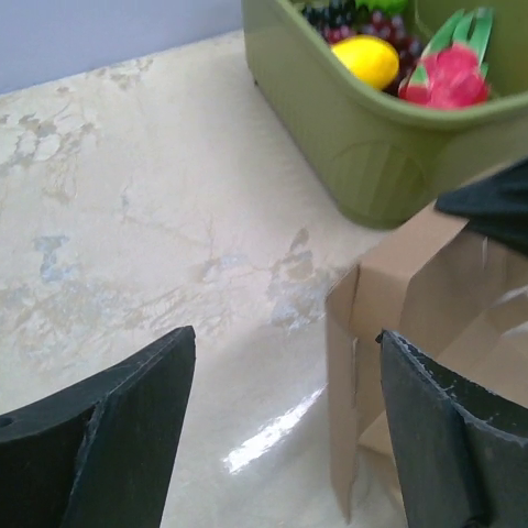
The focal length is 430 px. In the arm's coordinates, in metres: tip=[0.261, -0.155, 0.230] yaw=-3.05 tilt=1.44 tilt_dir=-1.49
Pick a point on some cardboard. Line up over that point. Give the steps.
Cardboard: at (464, 318)
Going straight down, the gripper lands at: (274, 460)
Error right in the image ≈ 0.165 m
Error up in the image ≈ 0.114 m
Image right, in the arm's axes = (cos(yaw), sin(yaw)) = (cos(-3.05), sin(-3.05)) = (-0.996, -0.091)
Image up, in the arm's axes = (-sin(yaw), cos(yaw)) = (0.091, -0.996)
Move = error right · image right + error up · image up = 0.165 · (-0.996, -0.091) + 0.114 · (0.091, -0.996) = (-0.154, -0.129) m
Target = tip + move = (0.261, -0.155) + (-0.154, -0.129) = (0.107, -0.284) m
Length of the move = √((-0.154)² + (-0.129)²) = 0.201 m
Already lined up (within 0.02 m)? 0.201 ≥ 0.02, so no
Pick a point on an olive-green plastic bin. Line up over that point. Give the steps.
Olive-green plastic bin: at (384, 153)
Going straight down, the gripper lands at: (274, 460)
Error right in the image ≈ 0.082 m
Error up in the image ≈ 0.221 m
Image right, in the arm's axes = (cos(yaw), sin(yaw)) = (cos(-3.05), sin(-3.05)) = (-0.996, -0.091)
Image up, in the arm's axes = (-sin(yaw), cos(yaw)) = (0.091, -0.996)
Move = error right · image right + error up · image up = 0.082 · (-0.996, -0.091) + 0.221 · (0.091, -0.996) = (-0.062, -0.228) m
Target = tip + move = (0.261, -0.155) + (-0.062, -0.228) = (0.199, -0.383) m
Length of the move = √((-0.062)² + (-0.228)²) = 0.236 m
Already lined up (within 0.02 m)? 0.236 ≥ 0.02, so no
